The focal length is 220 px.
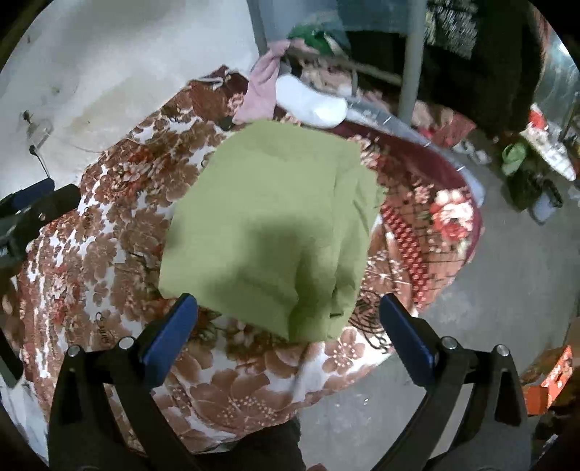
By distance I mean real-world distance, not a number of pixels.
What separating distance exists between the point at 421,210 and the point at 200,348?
1.753 ft

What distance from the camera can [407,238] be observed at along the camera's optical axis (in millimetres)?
402

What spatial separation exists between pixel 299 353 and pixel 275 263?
179 mm

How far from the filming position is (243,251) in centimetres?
32.1

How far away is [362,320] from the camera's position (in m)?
0.366

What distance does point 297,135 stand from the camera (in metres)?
0.407

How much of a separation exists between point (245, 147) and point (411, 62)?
491 millimetres

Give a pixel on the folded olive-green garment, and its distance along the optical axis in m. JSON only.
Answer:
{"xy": [276, 224], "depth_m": 0.340}

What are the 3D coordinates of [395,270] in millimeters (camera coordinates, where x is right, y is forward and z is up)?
(203, 388, -67)

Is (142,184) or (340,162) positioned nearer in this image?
(340,162)

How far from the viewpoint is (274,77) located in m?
0.755

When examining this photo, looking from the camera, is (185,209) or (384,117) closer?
(185,209)

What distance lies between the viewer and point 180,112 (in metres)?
0.827

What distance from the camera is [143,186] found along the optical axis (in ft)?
2.242

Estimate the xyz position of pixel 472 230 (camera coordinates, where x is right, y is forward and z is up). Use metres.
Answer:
(0.411, 0.377, 0.010)

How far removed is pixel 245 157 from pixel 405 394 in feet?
3.433

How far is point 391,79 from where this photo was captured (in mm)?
479

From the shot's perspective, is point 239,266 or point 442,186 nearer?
point 239,266
